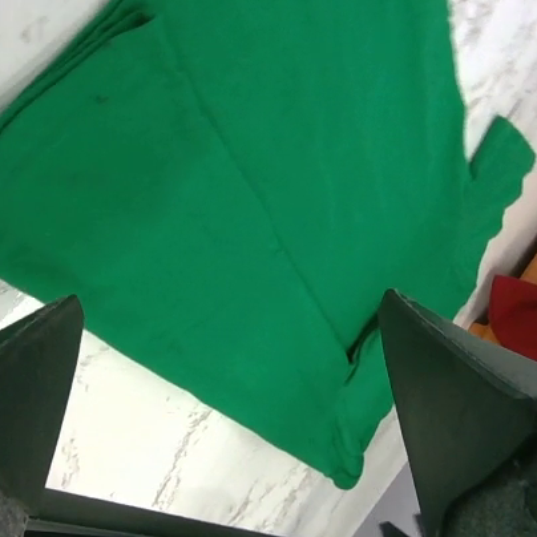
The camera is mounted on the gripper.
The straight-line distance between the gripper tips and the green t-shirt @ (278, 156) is 180 millimeters.
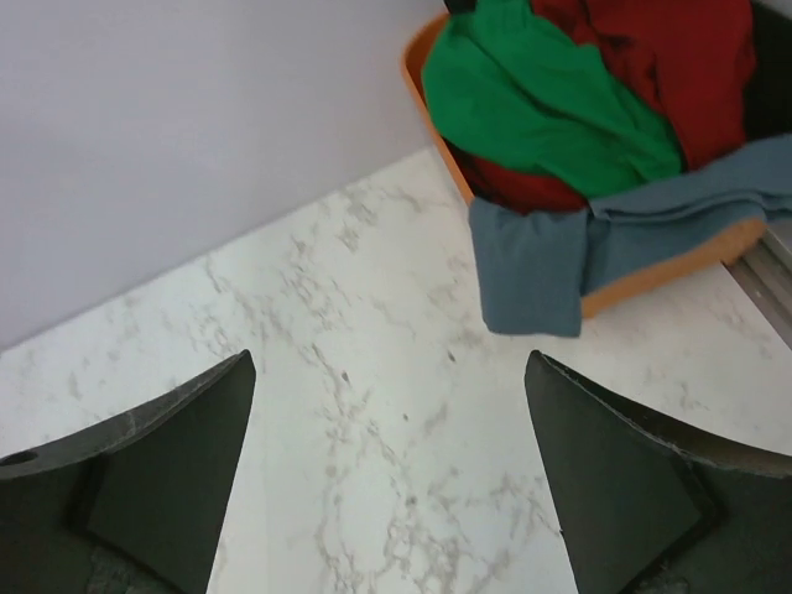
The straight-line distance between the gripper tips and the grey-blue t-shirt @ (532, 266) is 225 millimeters.
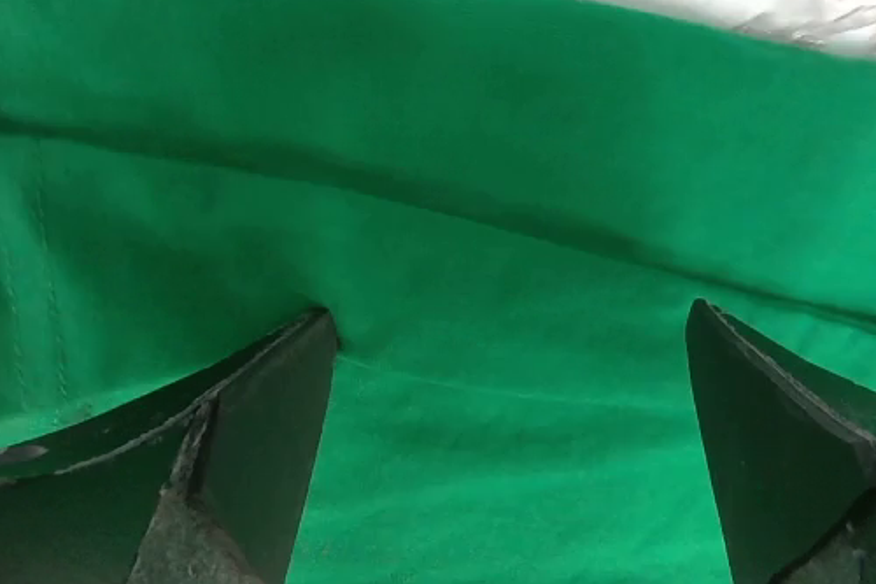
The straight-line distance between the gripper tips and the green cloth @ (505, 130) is 42 millimeters.
